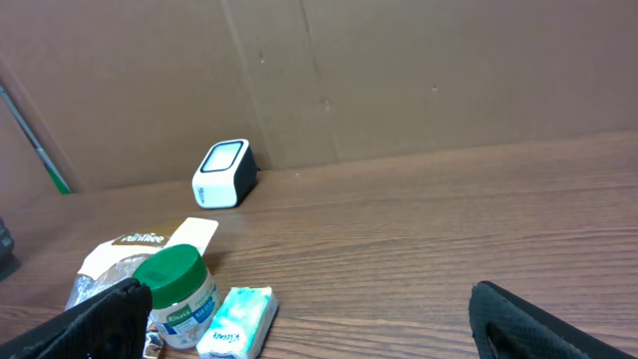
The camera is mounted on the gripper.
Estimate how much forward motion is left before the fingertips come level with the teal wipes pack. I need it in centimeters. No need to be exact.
about 13 cm
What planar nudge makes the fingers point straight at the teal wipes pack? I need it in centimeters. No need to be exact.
left by 7 cm and down by 18 cm
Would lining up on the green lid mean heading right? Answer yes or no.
no
